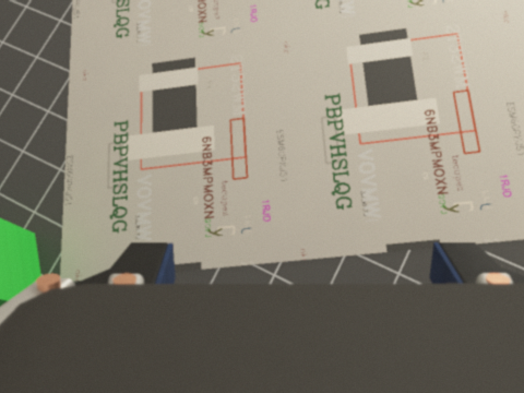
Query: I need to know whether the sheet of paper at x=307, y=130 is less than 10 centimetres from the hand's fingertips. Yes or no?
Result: No.
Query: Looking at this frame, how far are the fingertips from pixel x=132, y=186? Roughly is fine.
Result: 24 centimetres.
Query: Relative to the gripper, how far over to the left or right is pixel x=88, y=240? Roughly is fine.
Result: Left by 11 centimetres.
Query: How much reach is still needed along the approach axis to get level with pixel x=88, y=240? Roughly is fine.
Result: 19 centimetres.
